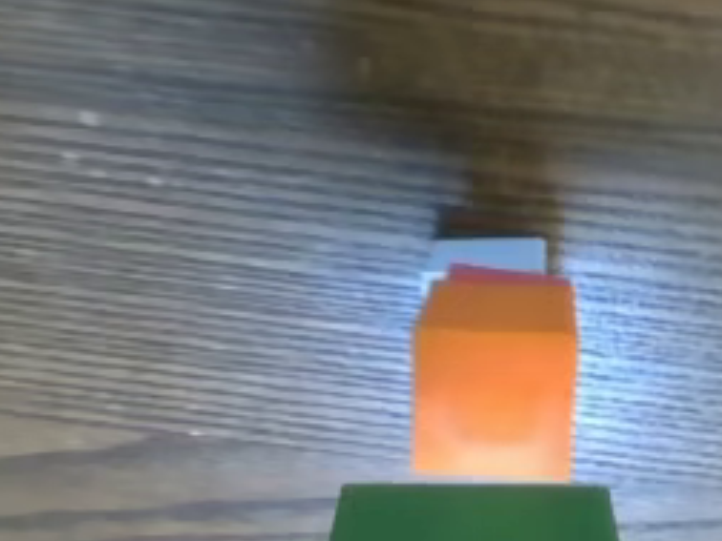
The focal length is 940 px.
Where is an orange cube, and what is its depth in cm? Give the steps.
Location: (494, 327)
Edge pixels: (412, 373), (573, 378)
Span in pixels = sqrt((573 - 412)^2 + (378 - 373)^2) = 161 px
Physical span: about 2.8 cm
Distance from the camera = focal length * physical span / span in pixels = 940 * 2.8 / 161 = 16.3 cm
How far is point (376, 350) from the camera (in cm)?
23.0
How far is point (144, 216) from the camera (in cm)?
22.2
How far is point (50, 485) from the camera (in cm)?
24.9
